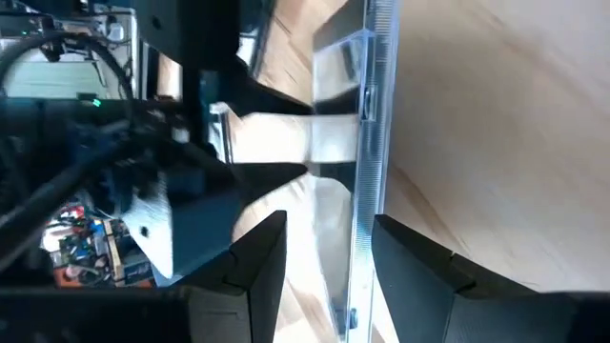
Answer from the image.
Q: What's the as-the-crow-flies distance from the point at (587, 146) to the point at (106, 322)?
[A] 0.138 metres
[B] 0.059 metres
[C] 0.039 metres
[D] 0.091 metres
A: [A]
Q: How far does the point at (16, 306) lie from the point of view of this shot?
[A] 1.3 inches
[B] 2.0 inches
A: [A]
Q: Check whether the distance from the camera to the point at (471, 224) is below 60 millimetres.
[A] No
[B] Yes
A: [A]
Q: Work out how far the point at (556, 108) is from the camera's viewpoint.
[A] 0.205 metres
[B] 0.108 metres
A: [B]
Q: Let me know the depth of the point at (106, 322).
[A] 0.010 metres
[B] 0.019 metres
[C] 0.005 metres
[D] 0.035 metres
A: [D]
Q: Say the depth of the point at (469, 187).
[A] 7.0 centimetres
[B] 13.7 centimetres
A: [B]
